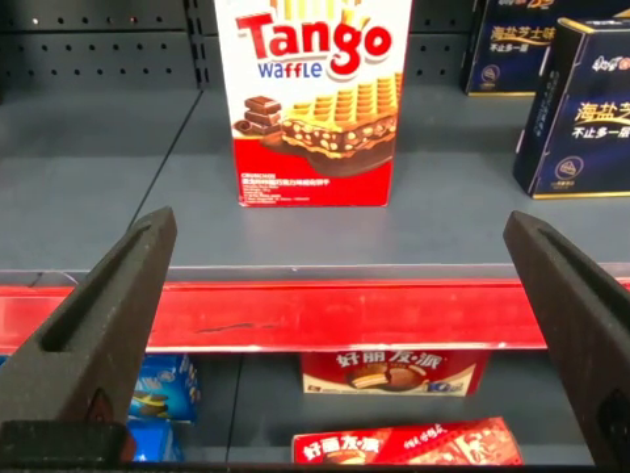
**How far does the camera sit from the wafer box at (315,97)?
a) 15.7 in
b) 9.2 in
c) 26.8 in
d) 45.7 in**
b)

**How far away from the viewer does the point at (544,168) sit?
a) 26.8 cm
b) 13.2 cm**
a)

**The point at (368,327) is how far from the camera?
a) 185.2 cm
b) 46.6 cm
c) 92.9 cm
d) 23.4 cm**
d)

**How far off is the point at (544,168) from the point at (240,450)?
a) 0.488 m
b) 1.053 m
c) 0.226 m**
a)

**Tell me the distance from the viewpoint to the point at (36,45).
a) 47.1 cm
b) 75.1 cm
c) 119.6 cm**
a)

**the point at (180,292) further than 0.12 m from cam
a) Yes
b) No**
a)

